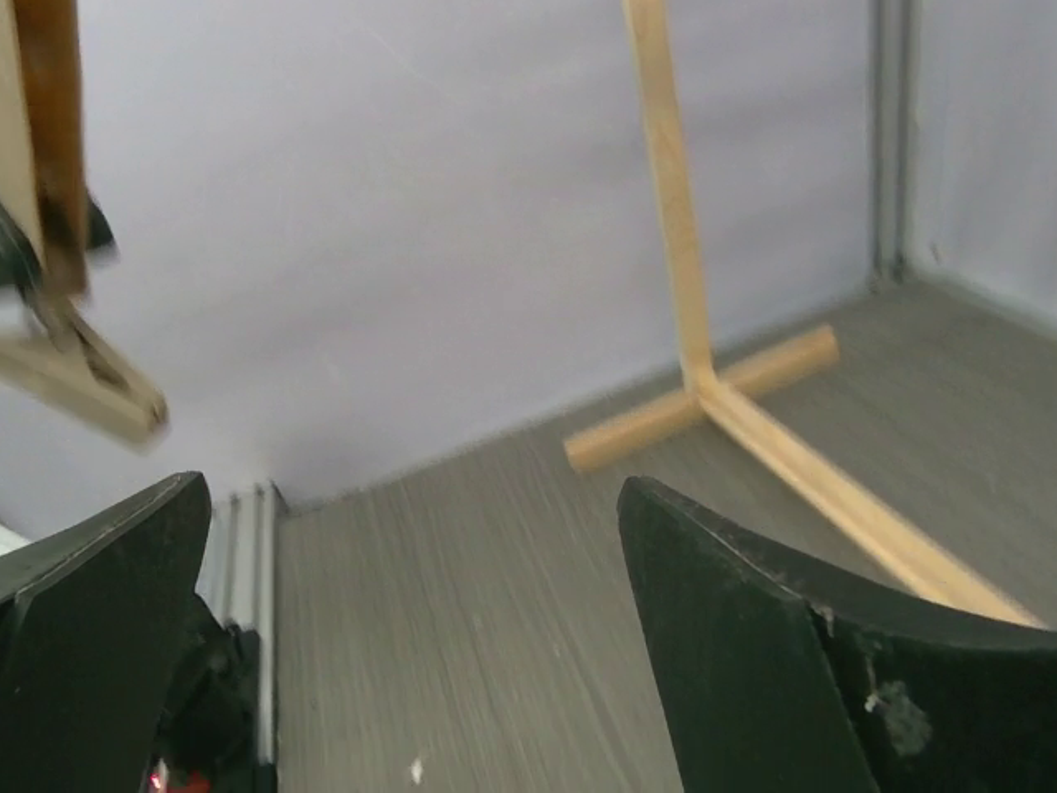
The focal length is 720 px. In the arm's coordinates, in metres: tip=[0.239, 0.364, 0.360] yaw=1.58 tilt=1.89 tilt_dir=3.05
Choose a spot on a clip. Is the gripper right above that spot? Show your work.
Clip: at (70, 377)
Where the gripper would land: below the image
Offset right in the image ≈ -0.087 m
Offset up in the image ≈ 0.047 m
Image right, in the arm's axes = (cos(yaw), sin(yaw)) = (cos(1.58), sin(1.58)) = (-0.009, 1.000)
Image up, in the arm's axes = (-sin(yaw), cos(yaw)) = (-1.000, -0.009)
Move = offset right * image right + offset up * image up = -0.087 * (-0.009, 1.000) + 0.047 * (-1.000, -0.009) = (-0.046, -0.087) m
Target = tip + move = (0.239, 0.364) + (-0.046, -0.087) = (0.193, 0.277) m
Length of the move = sqrt((-0.046)^2 + (-0.087)^2) = 0.098 m
Lined up (within 0.02 m)? 0.098 >= 0.02, so no
